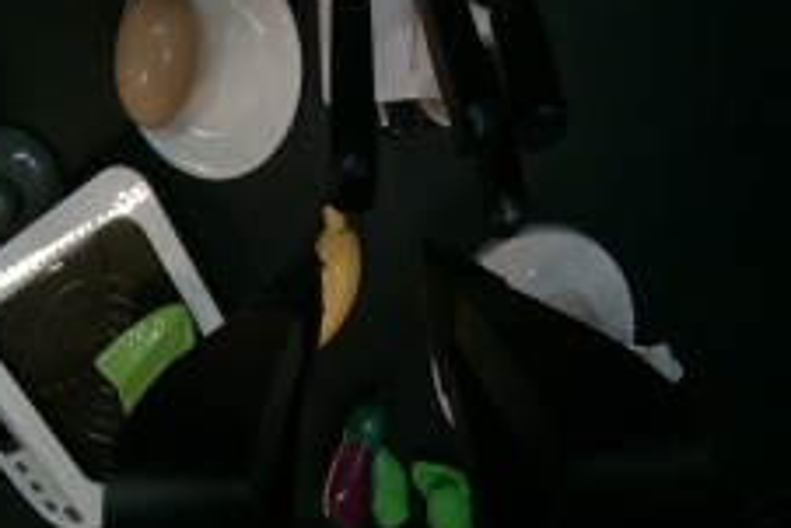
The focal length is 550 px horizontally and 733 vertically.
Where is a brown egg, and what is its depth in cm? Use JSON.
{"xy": [162, 29], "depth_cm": 26.8}
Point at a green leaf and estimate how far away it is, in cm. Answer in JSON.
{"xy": [148, 347], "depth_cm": 29.8}
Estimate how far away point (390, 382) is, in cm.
38.5
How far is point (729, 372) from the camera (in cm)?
39.9
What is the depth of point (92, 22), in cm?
30.4
